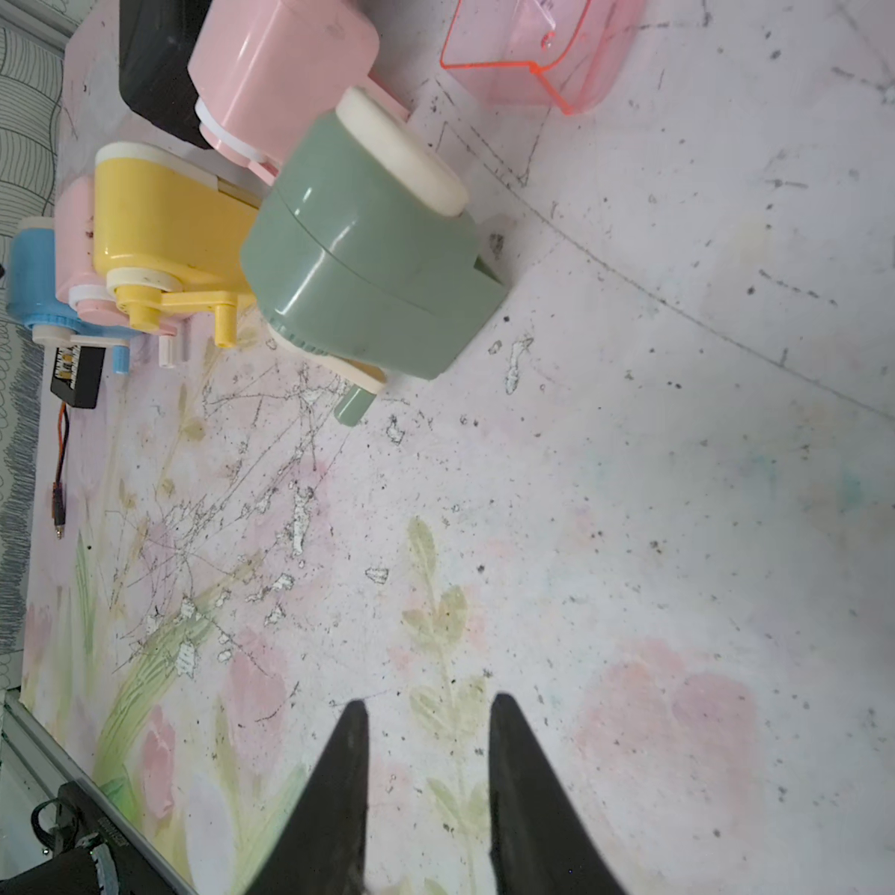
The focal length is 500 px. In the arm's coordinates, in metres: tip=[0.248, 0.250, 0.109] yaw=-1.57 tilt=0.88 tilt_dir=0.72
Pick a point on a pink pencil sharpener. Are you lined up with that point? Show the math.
Pink pencil sharpener: at (278, 70)
Going straight down, the gripper lands at: (603, 638)
Offset right in the picture ≈ -0.091 m
Offset up in the picture ≈ 0.198 m
Picture right, in the arm's axes = (cos(yaw), sin(yaw)) = (cos(-1.57), sin(-1.57)) = (0.001, -1.000)
Picture up, in the arm's axes = (-sin(yaw), cos(yaw)) = (1.000, 0.001)
Move = offset right * picture right + offset up * picture up = -0.091 * (0.001, -1.000) + 0.198 * (1.000, 0.001) = (0.198, 0.091) m
New position = tip + move = (0.248, 0.250) + (0.198, 0.091) = (0.446, 0.341) m
Length of the move = sqrt(0.198^2 + 0.091^2) = 0.218 m
Lined up (within 0.02 m)? 0.218 >= 0.02, so no
